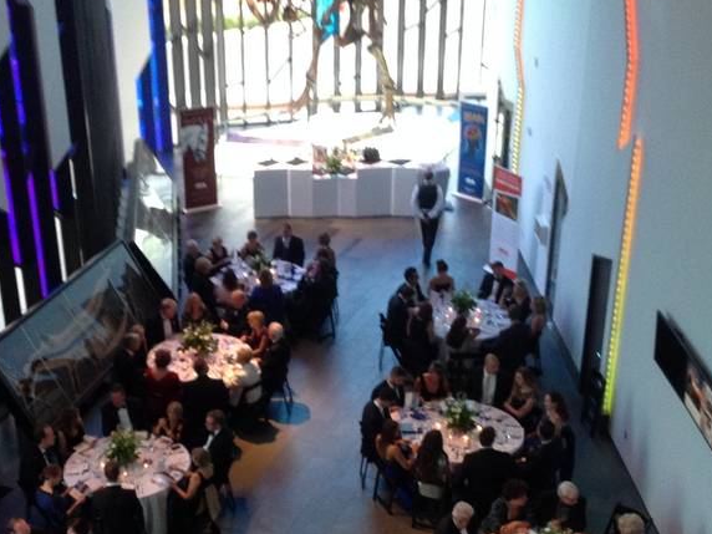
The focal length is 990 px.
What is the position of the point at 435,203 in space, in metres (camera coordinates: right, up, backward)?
(1.12, 0.91, -14.41)

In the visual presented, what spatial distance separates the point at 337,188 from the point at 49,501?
30.8 feet

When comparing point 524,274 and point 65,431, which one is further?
point 524,274

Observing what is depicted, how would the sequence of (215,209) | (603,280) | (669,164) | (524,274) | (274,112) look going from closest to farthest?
(669,164) → (603,280) → (524,274) → (215,209) → (274,112)

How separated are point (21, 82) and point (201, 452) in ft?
17.3

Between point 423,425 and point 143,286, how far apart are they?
440cm

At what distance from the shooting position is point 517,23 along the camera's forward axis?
15.3 m

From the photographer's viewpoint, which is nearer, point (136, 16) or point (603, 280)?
point (603, 280)

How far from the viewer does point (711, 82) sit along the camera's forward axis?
24.2 feet

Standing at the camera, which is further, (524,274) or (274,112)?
(274,112)

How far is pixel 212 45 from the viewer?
67.0 ft

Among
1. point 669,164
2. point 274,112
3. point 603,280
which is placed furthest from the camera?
point 274,112

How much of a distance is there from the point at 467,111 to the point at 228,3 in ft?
21.2

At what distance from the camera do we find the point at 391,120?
2044cm

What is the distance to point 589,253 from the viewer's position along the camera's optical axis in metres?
10.9

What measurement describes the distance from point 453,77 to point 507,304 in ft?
40.8

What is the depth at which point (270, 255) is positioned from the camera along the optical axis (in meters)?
14.7

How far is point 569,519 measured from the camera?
25.2ft

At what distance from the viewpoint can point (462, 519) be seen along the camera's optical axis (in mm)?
7384

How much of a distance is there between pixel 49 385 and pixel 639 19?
661 cm

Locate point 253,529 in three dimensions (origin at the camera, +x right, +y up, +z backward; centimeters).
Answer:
(-90, -232, -866)

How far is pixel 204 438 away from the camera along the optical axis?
944cm

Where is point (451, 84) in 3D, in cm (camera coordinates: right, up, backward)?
(216, 419, -2319)
